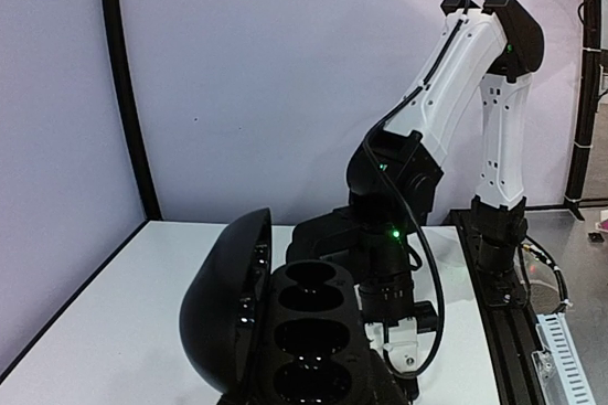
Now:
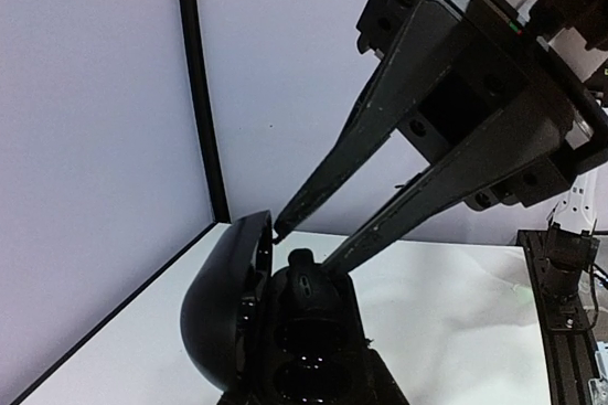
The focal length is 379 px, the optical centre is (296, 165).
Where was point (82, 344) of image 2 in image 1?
[24, 355]
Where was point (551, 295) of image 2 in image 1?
[486, 271]
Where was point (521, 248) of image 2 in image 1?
[454, 228]
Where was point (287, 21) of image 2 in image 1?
[209, 12]
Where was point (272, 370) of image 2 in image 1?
on the gripper
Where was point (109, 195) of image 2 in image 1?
[38, 199]
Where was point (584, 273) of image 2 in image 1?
[517, 248]
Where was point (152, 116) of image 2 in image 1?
[77, 115]
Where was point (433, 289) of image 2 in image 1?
hidden
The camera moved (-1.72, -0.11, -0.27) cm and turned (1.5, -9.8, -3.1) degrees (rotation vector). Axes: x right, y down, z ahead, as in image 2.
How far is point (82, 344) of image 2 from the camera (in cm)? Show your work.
Match in image 1: (24, 355)
Lens distortion: too large to triangulate
Depth ~ 54.7 cm
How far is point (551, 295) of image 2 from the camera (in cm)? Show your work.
Match in image 1: (486, 271)
Lens distortion: too large to triangulate
Depth ~ 50.1 cm
